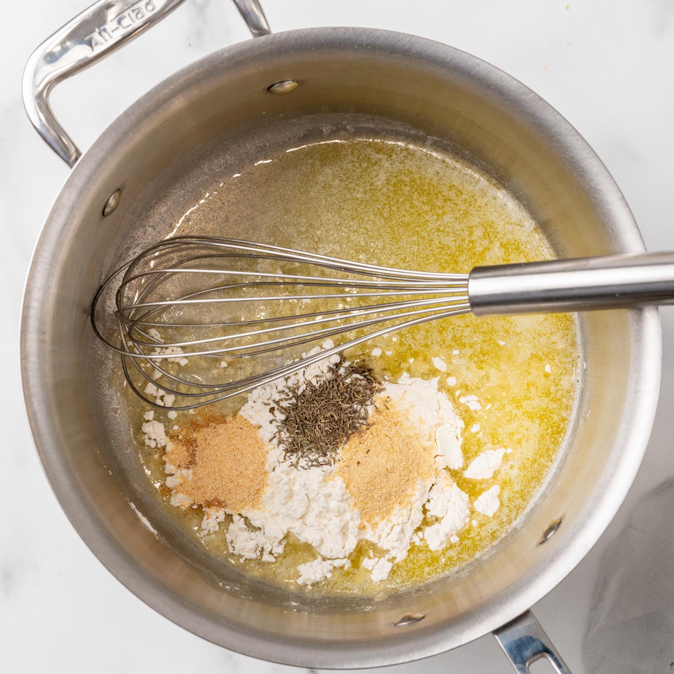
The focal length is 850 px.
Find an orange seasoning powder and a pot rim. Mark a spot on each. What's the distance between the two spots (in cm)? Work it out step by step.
Orange seasoning powder: at (385, 463), depth ≈ 35.1 cm
Pot rim: at (416, 636), depth ≈ 31.0 cm
Difference in the image plane ≈ 5.8 cm
Depth difference = 35.1 − 31.0 = 4.1 cm
Straight-line distance = √(difference in the image plane² + depth difference²) = √(5.8² + 4.1²) = 7.1 cm
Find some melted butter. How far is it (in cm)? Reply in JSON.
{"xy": [474, 348], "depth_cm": 36.8}
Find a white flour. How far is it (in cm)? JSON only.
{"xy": [328, 494], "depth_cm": 35.1}
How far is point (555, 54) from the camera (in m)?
0.36
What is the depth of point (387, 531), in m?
0.36
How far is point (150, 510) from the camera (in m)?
0.37
